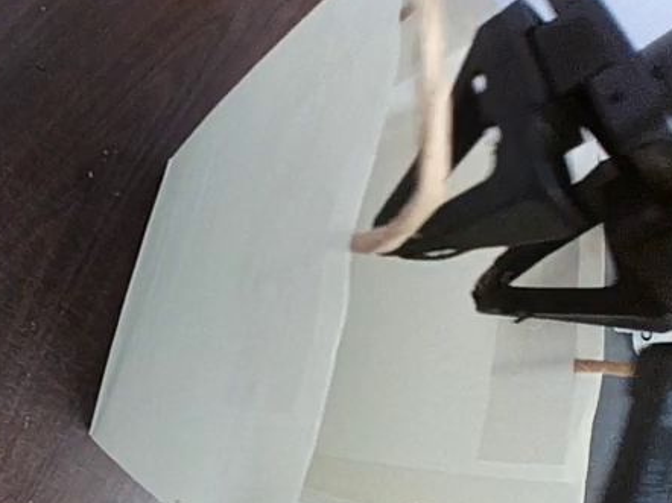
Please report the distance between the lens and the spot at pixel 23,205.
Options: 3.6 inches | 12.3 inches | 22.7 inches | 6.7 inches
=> 12.3 inches
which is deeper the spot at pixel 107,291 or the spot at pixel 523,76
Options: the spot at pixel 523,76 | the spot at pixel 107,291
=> the spot at pixel 107,291
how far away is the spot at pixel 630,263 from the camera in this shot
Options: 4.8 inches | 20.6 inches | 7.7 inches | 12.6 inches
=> 4.8 inches
